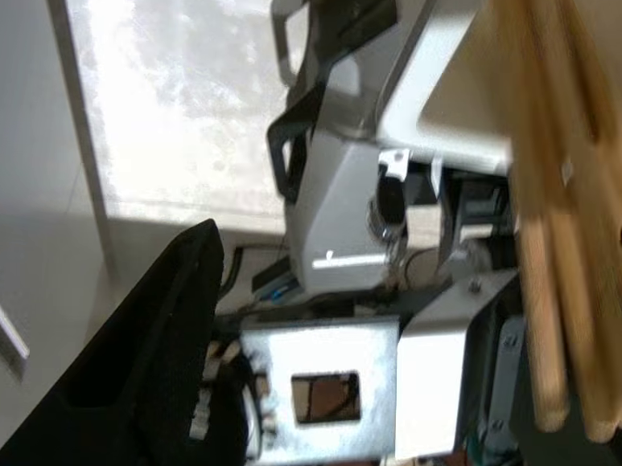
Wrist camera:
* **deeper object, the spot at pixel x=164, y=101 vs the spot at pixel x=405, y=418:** the spot at pixel x=164, y=101
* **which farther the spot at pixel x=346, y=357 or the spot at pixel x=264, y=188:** the spot at pixel x=264, y=188
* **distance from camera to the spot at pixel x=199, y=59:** 33.5 in
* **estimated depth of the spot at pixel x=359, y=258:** 32.4 in
